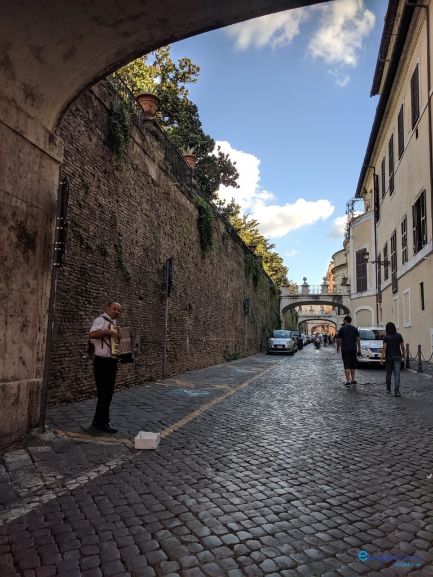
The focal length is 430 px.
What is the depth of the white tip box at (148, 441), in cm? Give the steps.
Edges: (134, 440), (160, 440)
Physical size ≈ 29.2 cm
Size in pixels = 160 - 134 = 26 px
Depth = focal length · physical size / size in pixels = 430 · 29.2 / 26 = 482.9 cm
